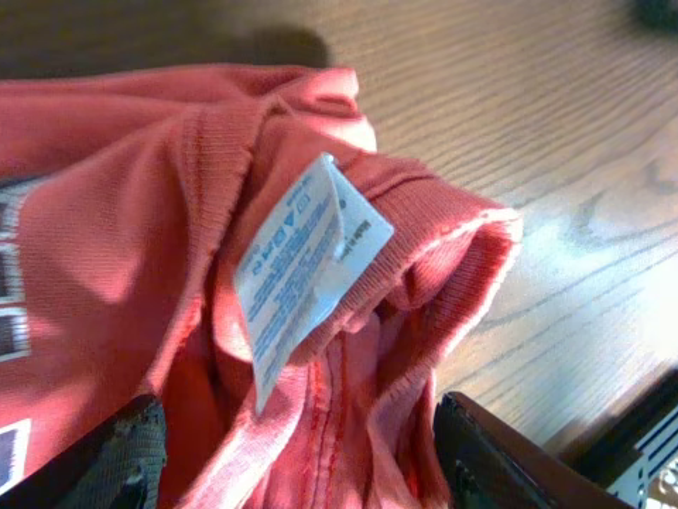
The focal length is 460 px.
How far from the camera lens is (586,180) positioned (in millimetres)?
296

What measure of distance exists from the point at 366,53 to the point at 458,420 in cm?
15.5

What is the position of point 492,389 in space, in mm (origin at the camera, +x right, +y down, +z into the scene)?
(95, 84, 293)

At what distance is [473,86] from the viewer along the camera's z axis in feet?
0.75

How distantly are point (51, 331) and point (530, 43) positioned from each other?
24.9cm

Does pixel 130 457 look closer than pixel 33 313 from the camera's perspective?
Yes

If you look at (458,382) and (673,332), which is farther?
(673,332)

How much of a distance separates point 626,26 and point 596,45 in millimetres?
29

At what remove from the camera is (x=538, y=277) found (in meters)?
0.29

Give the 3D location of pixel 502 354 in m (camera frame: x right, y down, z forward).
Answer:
(0.100, 0.061, 0.291)

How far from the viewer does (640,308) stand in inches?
14.72

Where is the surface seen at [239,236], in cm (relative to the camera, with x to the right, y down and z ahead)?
(-2.5, -0.4, 11.5)

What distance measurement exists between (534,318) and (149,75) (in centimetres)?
26.1

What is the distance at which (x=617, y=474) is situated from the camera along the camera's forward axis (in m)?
0.35

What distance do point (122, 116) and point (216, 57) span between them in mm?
44

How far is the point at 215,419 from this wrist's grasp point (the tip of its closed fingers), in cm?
4.8

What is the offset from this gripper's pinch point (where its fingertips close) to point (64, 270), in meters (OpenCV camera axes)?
(-0.063, -0.030, 0.018)

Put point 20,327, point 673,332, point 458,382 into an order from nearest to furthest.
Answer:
point 20,327, point 458,382, point 673,332

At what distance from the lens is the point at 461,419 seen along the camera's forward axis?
0.09 meters

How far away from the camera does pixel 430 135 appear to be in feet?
0.72

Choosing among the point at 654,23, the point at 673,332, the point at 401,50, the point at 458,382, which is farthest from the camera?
the point at 673,332

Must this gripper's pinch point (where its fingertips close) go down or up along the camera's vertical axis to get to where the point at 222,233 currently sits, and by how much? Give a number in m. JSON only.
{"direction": "up", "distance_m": 0.039}

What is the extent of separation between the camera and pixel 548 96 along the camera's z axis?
0.847ft

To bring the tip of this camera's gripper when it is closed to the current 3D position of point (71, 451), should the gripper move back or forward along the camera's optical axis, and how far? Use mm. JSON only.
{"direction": "back", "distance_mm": 30}

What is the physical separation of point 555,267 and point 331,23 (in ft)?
0.69

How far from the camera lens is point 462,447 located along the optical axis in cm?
8.4
